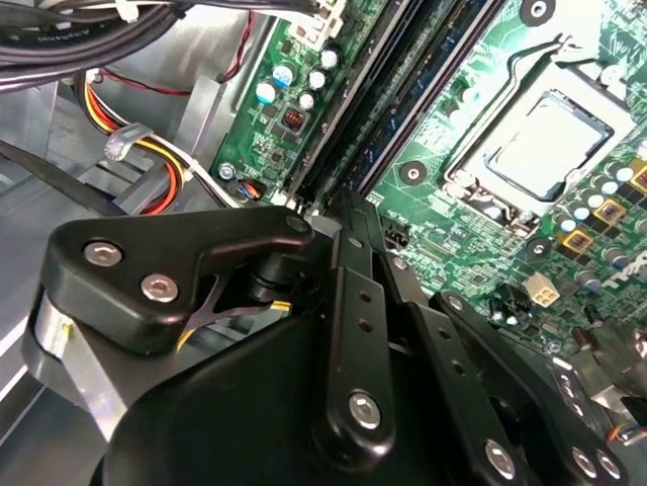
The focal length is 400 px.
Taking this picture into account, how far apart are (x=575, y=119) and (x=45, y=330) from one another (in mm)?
185

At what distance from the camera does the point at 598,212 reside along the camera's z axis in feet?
0.573

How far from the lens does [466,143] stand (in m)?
0.170

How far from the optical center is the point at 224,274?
0.330 ft

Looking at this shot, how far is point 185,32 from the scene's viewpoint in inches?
6.71

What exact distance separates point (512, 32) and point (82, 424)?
0.246m

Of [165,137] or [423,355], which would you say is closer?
[423,355]

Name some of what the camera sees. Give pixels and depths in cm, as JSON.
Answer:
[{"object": "long black slot rails", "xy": [389, 101], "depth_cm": 16.0}, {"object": "processor socket", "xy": [541, 143], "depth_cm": 16.3}]

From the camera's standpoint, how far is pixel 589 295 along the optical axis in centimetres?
20.7

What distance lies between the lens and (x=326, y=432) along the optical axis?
6.1cm

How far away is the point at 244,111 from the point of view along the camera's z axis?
6.77 inches

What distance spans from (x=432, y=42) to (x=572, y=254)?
4.92 inches

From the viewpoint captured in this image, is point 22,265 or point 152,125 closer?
point 22,265

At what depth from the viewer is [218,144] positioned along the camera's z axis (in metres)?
0.187

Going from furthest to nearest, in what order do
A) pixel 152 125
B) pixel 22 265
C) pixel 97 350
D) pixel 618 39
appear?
pixel 152 125 > pixel 618 39 > pixel 22 265 > pixel 97 350

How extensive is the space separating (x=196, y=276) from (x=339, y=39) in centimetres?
11.0

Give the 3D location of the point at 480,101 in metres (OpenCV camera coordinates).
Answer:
(0.064, -0.055, 0.160)

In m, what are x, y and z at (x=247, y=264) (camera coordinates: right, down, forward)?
(-0.021, 0.007, 0.112)
